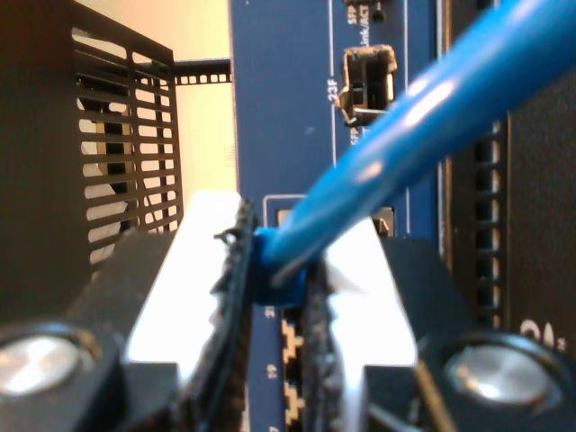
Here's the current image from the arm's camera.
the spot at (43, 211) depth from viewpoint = 0.338 metres
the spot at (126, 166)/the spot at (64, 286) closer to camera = The spot at (64, 286)
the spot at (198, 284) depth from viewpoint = 0.079 metres
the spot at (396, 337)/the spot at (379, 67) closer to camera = The spot at (396, 337)
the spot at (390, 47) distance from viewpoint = 0.125 metres
